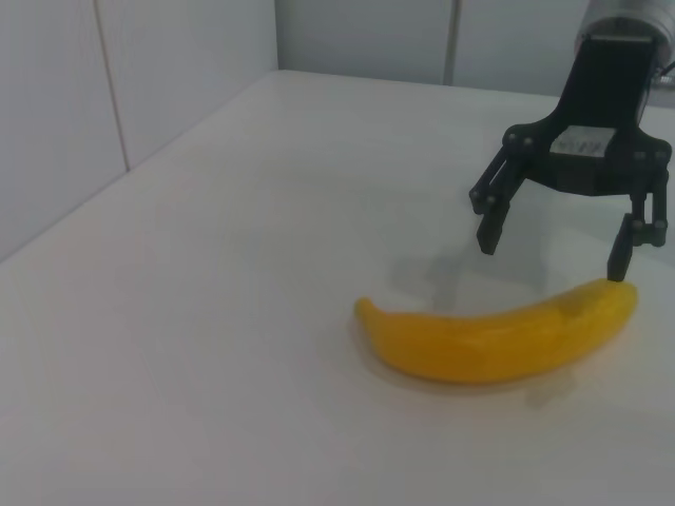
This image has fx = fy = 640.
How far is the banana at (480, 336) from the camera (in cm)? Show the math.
True span ≈ 15.6 cm
Endpoints: (373, 345), (624, 325)
Apparent span = √((624 − 373)² + (345 − 325)²) = 252 px
Depth = focal length × true span / apparent span = 640 × 15.6 / 252 = 39.6 cm
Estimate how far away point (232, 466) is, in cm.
32.8
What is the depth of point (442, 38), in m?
0.808
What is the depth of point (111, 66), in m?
0.550
